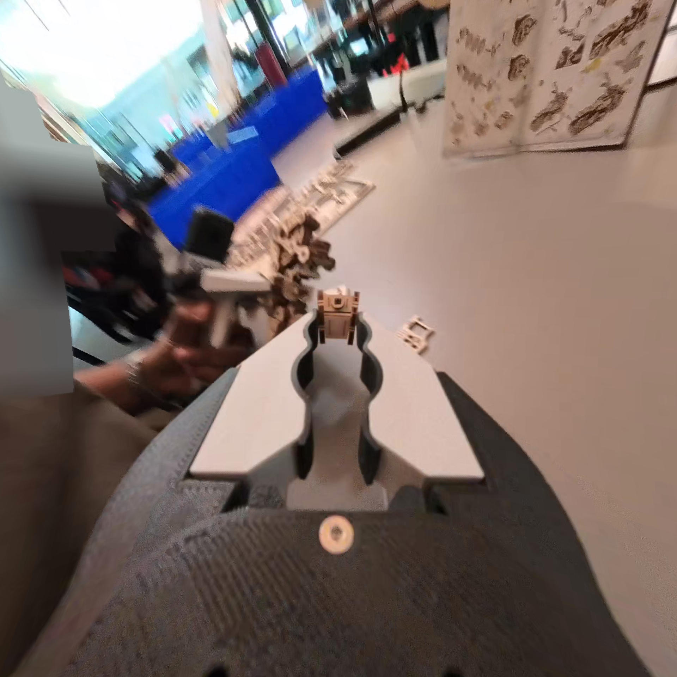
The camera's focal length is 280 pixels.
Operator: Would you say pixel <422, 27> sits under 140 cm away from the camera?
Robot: no
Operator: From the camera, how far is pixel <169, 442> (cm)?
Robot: ~7.0 cm
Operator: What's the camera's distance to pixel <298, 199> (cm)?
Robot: ~53.1 cm
